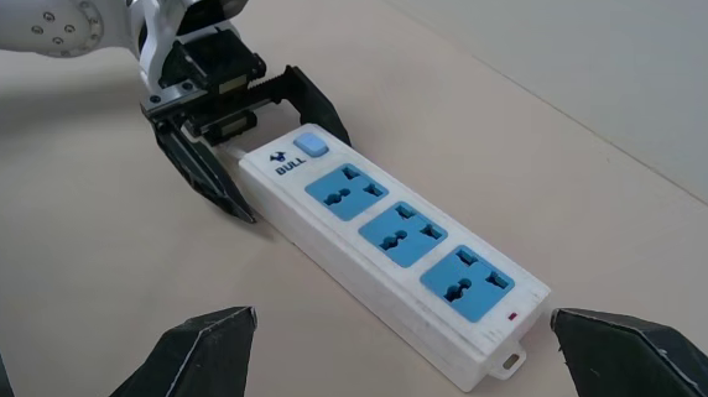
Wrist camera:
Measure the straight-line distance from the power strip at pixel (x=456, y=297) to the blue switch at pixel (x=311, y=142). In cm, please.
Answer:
Looks like 12.7 centimetres.
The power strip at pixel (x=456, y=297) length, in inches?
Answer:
It's 7.2 inches long.
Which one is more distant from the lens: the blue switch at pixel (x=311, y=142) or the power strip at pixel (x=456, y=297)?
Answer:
Looks like the blue switch.
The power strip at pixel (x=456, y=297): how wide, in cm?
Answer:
Best guess: 6.2 centimetres.
